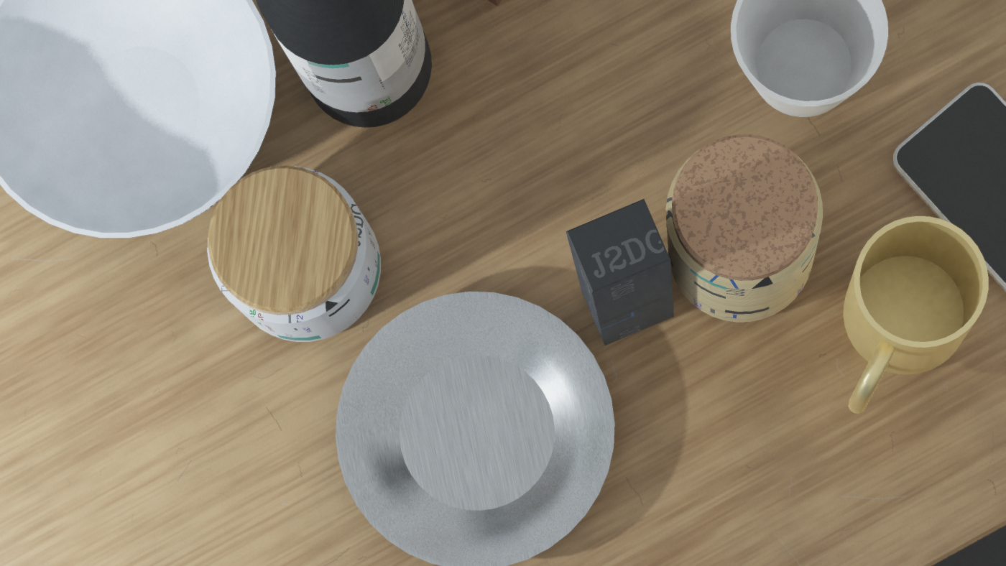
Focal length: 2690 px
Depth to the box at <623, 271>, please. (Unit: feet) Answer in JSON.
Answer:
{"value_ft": 4.5}
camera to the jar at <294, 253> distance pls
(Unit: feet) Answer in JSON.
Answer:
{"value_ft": 4.8}
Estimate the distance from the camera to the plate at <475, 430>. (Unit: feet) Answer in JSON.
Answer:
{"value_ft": 5.1}
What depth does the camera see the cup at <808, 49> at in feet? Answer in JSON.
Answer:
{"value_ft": 5.1}
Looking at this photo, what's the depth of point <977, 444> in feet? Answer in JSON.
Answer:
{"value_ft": 5.0}
